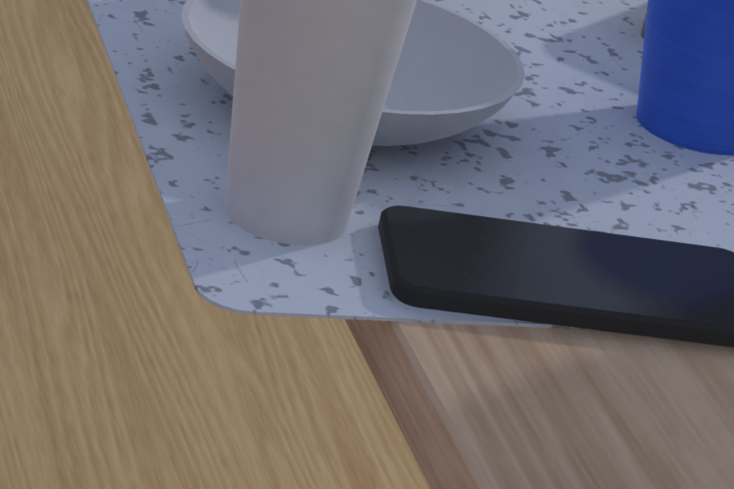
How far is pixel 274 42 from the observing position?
82.6 centimetres

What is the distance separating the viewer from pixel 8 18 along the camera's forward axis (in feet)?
10.29

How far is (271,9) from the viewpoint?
821 mm

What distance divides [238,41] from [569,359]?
165mm

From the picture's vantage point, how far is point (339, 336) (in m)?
2.51

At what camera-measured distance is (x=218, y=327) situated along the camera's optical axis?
8.121ft

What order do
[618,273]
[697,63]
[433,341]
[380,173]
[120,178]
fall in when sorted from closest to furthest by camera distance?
1. [433,341]
2. [618,273]
3. [380,173]
4. [697,63]
5. [120,178]

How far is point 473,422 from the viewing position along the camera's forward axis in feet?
2.54

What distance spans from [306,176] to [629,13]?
36.4 centimetres

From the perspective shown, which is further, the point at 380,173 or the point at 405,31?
the point at 380,173

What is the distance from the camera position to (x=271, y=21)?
2.700ft

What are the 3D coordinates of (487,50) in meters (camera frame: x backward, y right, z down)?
(-1.006, 0.052, -0.083)

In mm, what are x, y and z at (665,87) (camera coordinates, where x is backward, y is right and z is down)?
(-1012, 129, -68)

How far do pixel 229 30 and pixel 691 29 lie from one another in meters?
0.20

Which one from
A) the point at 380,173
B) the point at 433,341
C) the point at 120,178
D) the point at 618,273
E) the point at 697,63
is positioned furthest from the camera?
the point at 120,178

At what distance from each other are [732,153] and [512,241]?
0.589 feet

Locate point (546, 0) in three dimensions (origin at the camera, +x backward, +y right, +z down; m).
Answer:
(-1.160, 0.089, -0.121)

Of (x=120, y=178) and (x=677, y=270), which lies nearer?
(x=677, y=270)

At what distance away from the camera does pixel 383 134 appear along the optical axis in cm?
92.2

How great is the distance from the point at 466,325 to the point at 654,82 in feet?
0.74

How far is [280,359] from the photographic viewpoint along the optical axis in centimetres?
243.8

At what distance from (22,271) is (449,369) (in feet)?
5.74

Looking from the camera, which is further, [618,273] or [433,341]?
[618,273]
